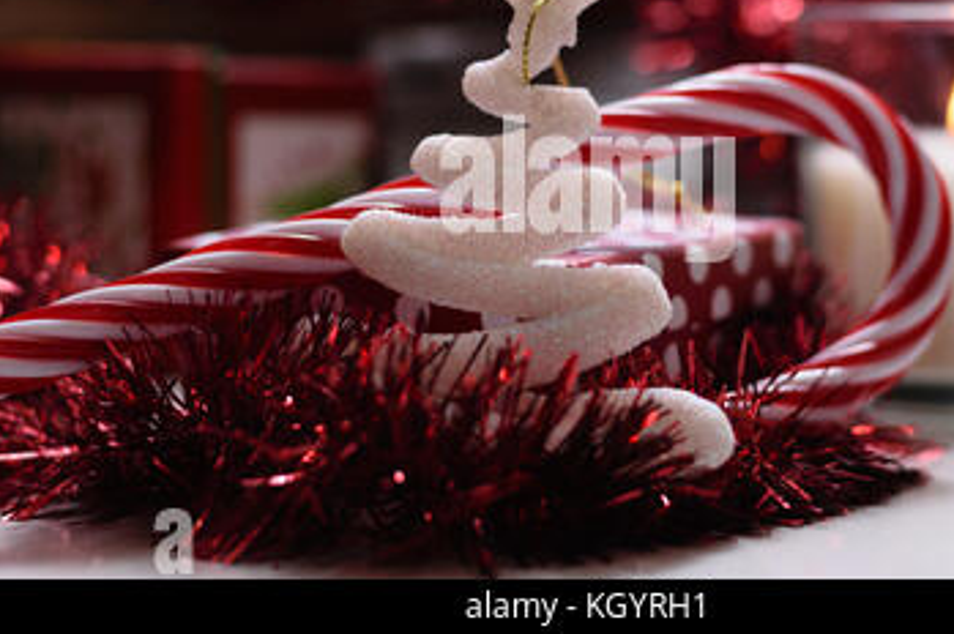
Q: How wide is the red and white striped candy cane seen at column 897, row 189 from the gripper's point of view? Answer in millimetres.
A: about 72 mm
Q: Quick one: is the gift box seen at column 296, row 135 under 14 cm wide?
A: yes
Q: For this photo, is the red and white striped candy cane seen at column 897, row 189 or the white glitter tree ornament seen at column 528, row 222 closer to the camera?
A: the white glitter tree ornament
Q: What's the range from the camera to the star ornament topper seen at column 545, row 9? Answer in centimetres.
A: about 41.9 cm
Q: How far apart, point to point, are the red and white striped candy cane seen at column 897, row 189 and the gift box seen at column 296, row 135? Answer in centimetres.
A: about 26.1 cm
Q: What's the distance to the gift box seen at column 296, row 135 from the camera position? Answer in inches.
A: about 27.5 in
